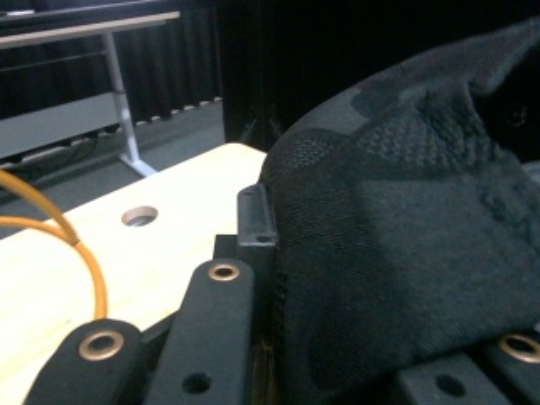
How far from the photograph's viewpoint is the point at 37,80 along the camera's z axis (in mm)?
1604

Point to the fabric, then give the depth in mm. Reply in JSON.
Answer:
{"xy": [422, 237], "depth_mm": 67}

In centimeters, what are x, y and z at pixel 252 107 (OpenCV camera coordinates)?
(-7.7, -40.2, 154.3)

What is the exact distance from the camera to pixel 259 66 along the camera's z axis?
1375 mm

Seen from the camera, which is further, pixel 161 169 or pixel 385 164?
pixel 161 169

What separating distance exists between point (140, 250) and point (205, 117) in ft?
7.104

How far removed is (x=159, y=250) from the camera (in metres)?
0.425

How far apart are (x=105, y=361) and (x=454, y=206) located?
0.065 meters

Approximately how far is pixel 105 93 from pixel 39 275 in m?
1.508

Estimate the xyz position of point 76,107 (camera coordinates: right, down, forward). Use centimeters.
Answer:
(-86.8, -42.9, 157.1)

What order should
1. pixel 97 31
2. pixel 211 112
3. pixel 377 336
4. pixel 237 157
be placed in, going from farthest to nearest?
pixel 211 112 > pixel 97 31 > pixel 237 157 > pixel 377 336

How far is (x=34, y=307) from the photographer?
13.77 inches

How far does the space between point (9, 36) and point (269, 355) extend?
1.177 metres

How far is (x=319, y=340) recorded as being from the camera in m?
0.071

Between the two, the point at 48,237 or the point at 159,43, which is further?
the point at 159,43

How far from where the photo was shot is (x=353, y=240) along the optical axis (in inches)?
2.81

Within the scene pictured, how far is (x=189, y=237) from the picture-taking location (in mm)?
447

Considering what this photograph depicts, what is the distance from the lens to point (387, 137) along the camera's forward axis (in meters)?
0.076
